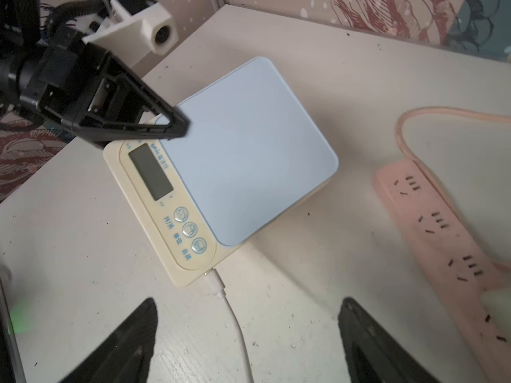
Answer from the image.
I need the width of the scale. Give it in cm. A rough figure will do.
17 cm
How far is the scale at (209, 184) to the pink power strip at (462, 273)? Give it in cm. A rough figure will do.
23 cm
